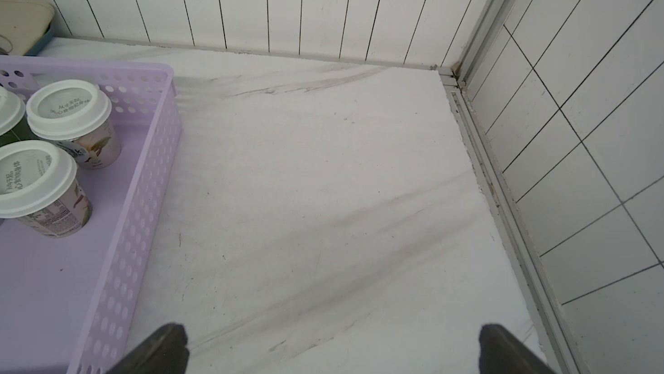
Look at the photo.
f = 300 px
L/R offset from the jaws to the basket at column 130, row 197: Left: 17.7 cm.
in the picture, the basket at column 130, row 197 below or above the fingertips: Above.
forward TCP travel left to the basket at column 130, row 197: 16.1 cm.
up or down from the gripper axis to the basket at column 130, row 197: Down.
